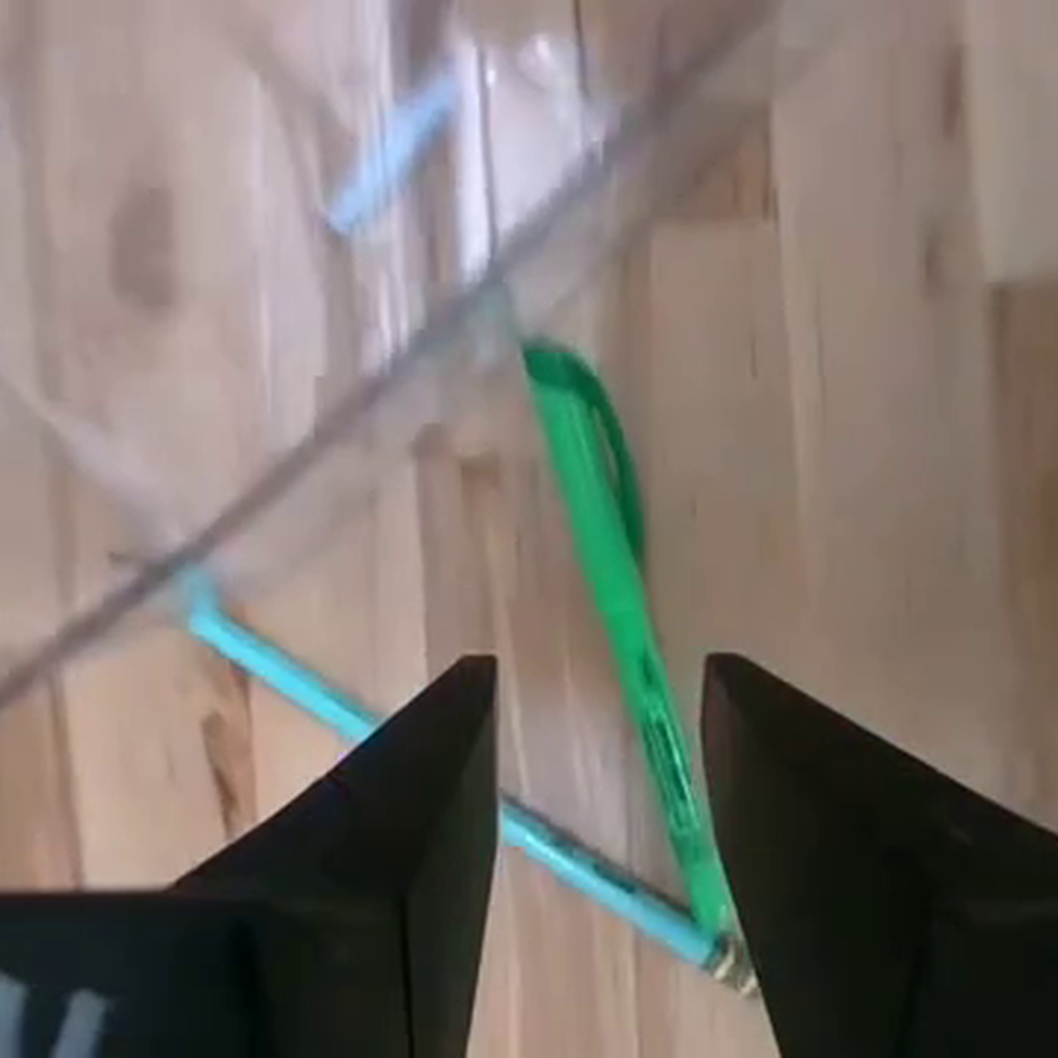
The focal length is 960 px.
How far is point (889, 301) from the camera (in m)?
0.219
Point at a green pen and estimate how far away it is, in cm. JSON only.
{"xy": [577, 415], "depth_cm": 21.9}
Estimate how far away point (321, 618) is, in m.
0.231
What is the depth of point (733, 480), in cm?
22.2
